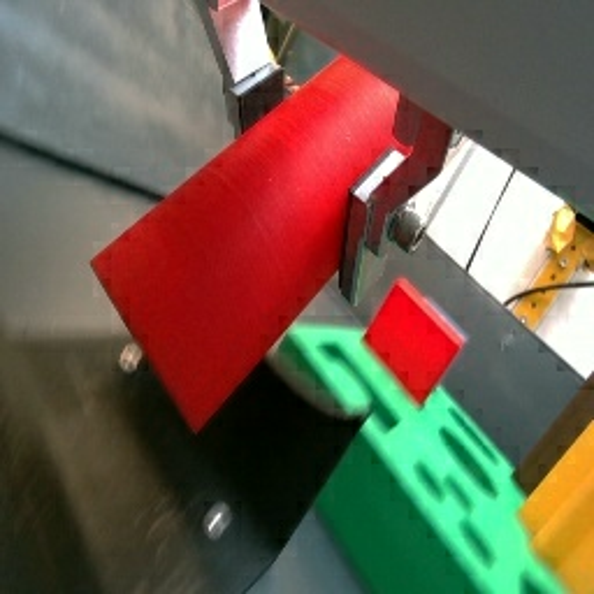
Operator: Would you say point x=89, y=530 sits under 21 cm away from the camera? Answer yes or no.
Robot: yes
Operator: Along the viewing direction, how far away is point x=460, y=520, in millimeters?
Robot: 203 mm
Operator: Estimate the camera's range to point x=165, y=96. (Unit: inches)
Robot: 15.9 in
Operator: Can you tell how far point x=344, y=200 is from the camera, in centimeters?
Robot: 11.6 cm
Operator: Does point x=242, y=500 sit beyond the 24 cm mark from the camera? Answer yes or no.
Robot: no
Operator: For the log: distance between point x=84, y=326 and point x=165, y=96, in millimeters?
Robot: 276 mm
